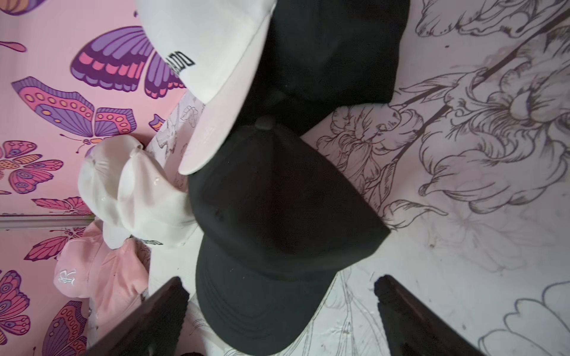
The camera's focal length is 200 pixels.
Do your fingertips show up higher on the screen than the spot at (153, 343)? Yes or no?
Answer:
Yes
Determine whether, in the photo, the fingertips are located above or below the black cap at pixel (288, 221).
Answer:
Below
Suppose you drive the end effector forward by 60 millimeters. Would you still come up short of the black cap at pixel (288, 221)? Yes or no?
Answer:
No
